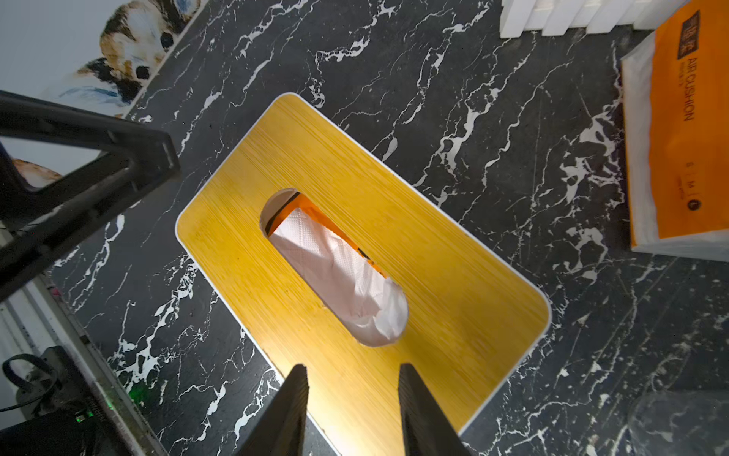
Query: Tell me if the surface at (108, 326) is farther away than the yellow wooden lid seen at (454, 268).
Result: yes
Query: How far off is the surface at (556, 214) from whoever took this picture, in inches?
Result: Roughly 8.6 in.
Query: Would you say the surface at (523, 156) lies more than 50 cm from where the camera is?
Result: no
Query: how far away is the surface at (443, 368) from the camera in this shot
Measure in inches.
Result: I'd estimate 5.1 in.
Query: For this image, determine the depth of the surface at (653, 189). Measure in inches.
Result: Roughly 7.1 in.
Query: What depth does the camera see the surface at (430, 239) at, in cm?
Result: About 14.2 cm.
